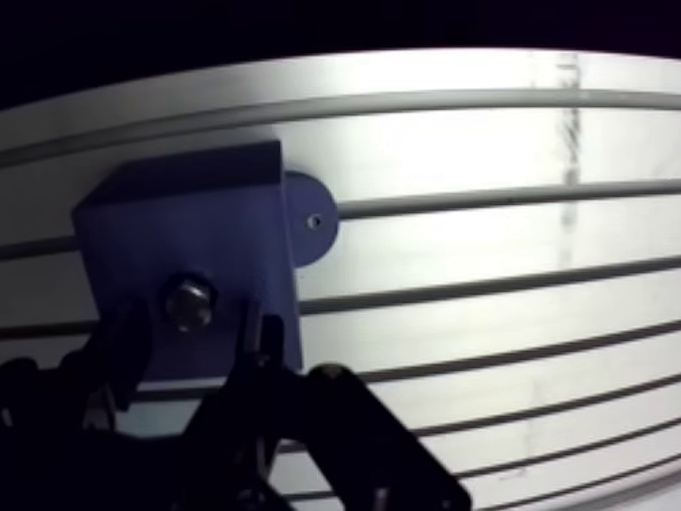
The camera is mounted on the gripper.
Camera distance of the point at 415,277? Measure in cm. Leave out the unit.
26.5

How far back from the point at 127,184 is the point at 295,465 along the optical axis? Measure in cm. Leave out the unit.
12.8

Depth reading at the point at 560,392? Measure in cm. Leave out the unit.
31.3

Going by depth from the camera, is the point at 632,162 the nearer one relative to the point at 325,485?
Yes.

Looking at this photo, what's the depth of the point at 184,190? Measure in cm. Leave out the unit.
16.8

